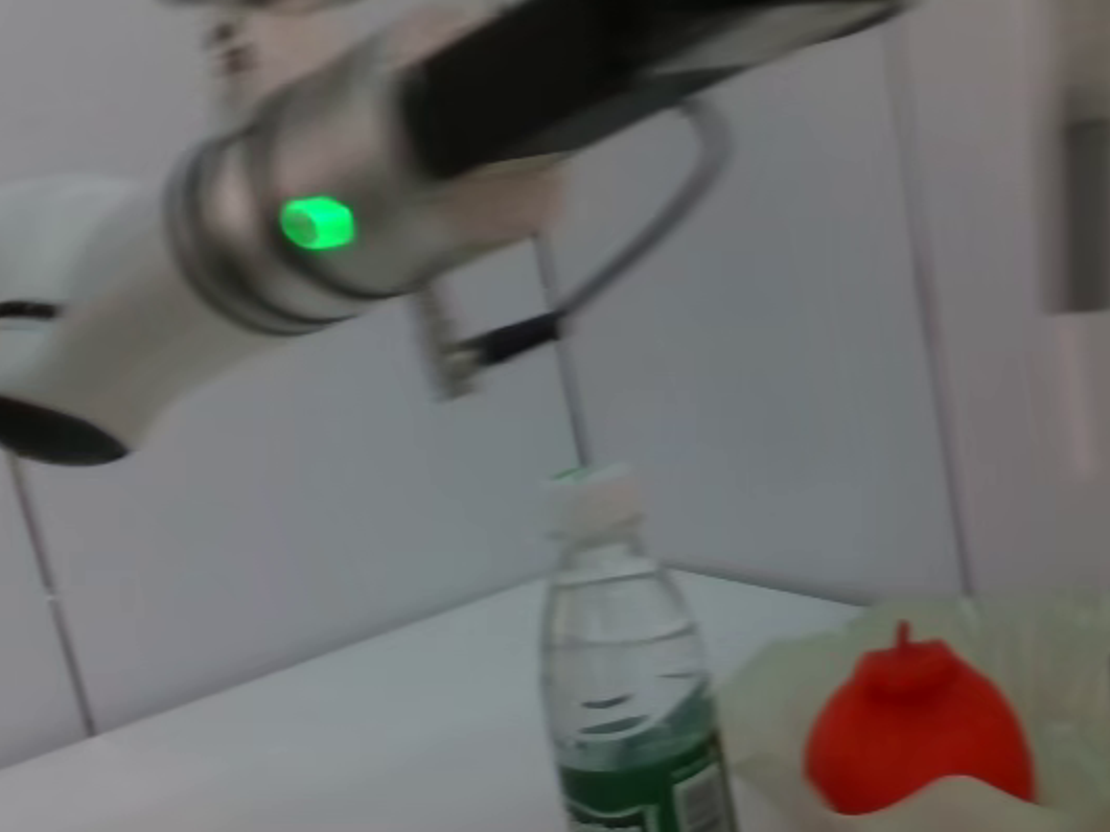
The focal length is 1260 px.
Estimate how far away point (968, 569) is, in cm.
71.4
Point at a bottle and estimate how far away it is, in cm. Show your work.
Location: (628, 701)
Edge pixels: (550, 732), (714, 701)
Size in the image = √((714 − 550)² + (732 − 701)²) = 167 px
Actual size ≈ 5.7 cm
Distance = focal length × actual size / size in the image = 1260 × 5.7 / 167 = 43.0 cm
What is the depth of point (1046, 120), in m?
0.59
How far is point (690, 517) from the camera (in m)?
0.94
